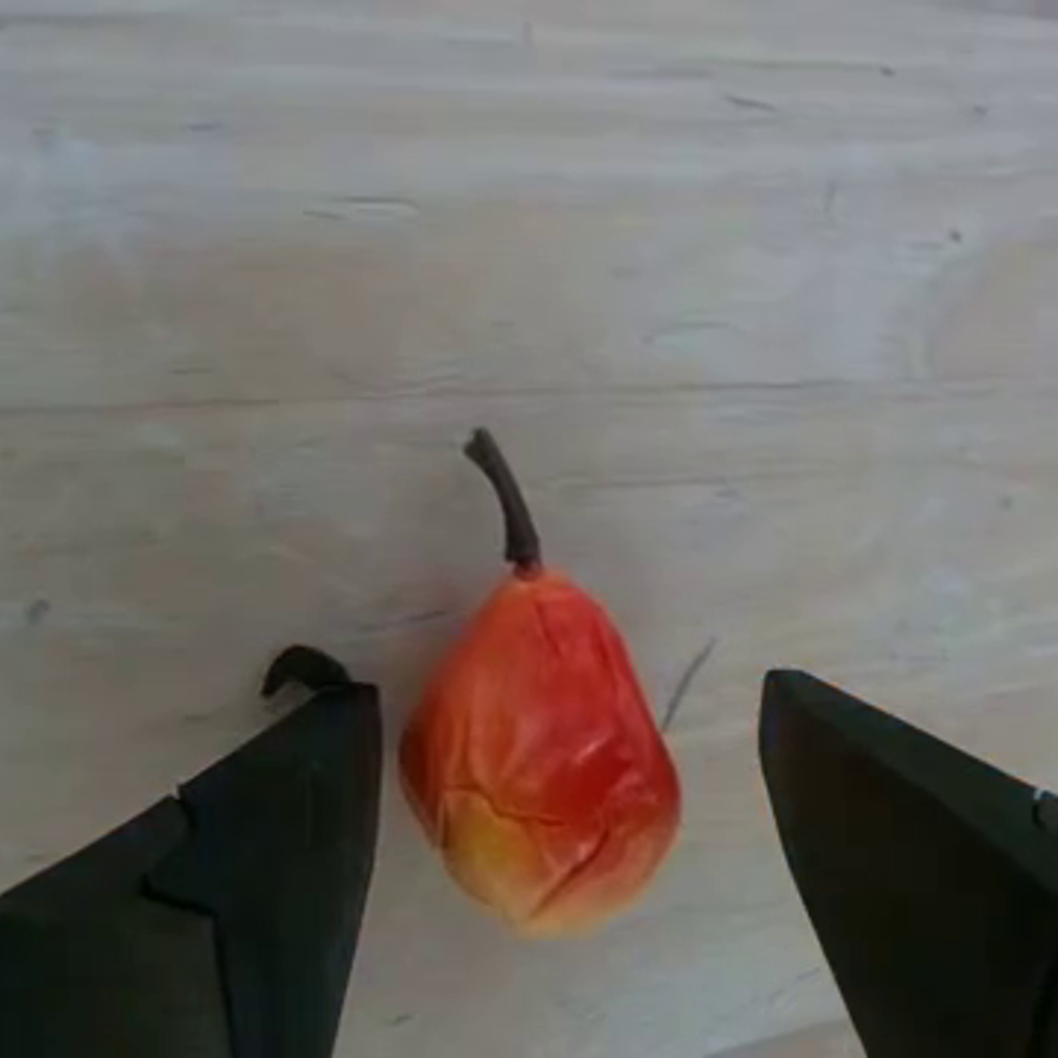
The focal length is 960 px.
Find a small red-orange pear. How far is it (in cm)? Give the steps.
Location: (542, 747)
Endpoints: (401, 756), (617, 630)
Size in pixels = sqrt((617 - 401)^2 + (756 - 630)^2) = 250 px
Actual size: about 2.6 cm
Depth = focal length * actual size / size in pixels = 960 * 2.6 / 250 = 10.0 cm
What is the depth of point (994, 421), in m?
0.130
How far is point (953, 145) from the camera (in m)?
0.120
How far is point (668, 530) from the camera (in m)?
0.117
